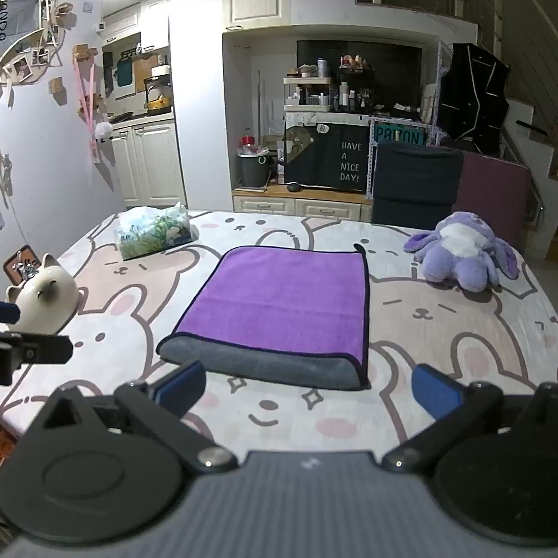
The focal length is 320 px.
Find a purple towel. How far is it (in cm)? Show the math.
Position in the image: (274, 314)
Opposite edges: (181, 317), (367, 317)
Apparent size = 367 - 181 = 186 px
Real size ≈ 30.5 cm
Distance = focal length × real size / apparent size = 320 × 30.5 / 186 = 52.5 cm
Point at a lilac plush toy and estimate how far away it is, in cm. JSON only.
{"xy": [458, 250], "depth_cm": 56.2}
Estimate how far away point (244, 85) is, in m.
2.092
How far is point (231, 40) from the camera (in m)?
1.722
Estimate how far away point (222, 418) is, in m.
0.363
